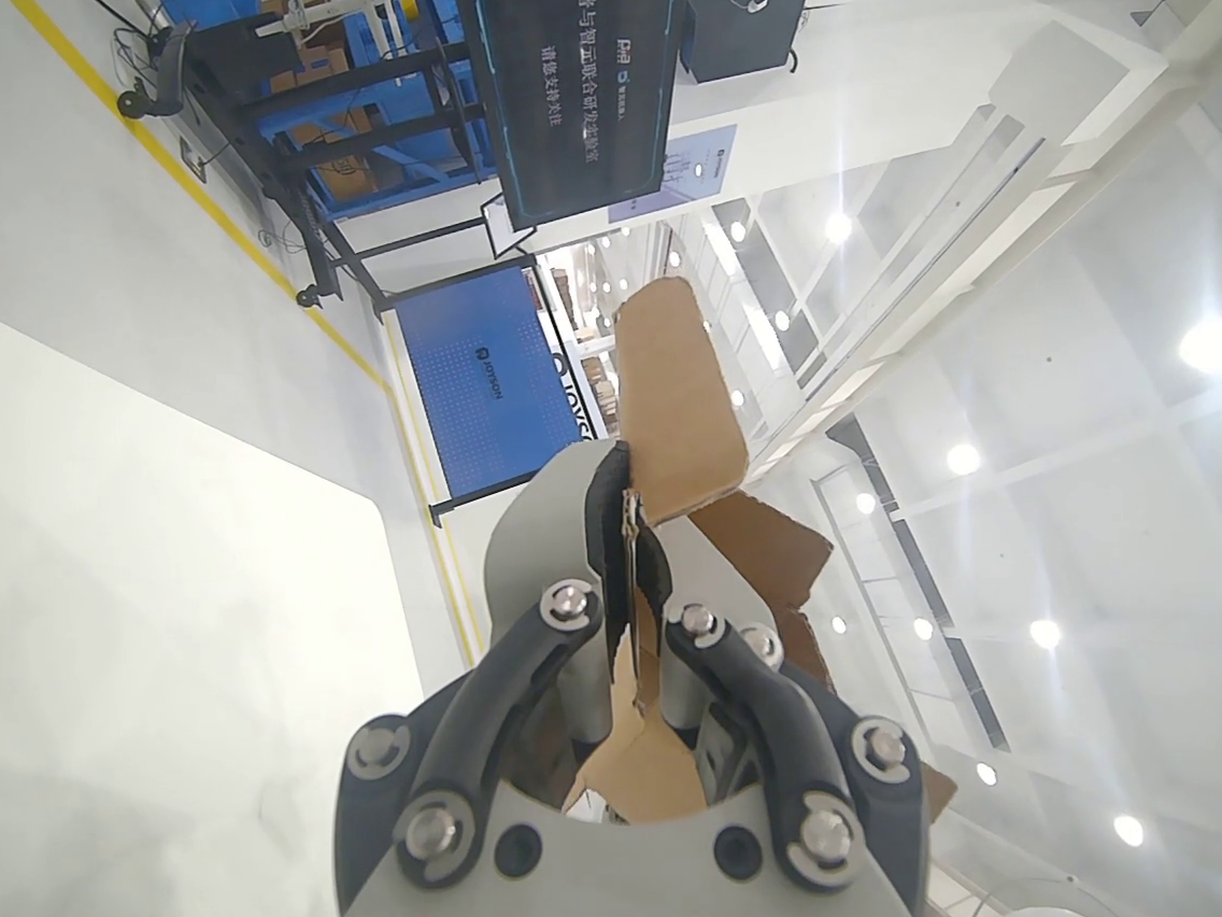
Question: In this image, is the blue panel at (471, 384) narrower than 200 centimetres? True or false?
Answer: True.

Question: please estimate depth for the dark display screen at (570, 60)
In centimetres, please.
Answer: Its depth is about 180.2 centimetres.

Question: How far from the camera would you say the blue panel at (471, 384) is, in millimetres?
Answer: Estimated at 3272 millimetres.

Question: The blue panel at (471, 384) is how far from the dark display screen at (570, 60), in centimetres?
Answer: Roughly 190.0 centimetres.

